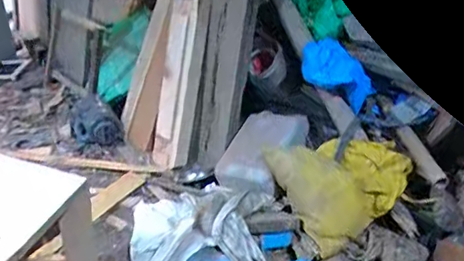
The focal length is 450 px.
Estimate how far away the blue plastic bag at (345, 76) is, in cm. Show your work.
Opposite edges: (303, 47), (367, 97)
True size: about 22.7 cm
Size in pixels = sqrt((367 - 303)^2 + (97 - 47)^2) = 81 px
Distance = focal length * true size / size in pixels = 450 * 22.7 / 81 = 126.1 cm
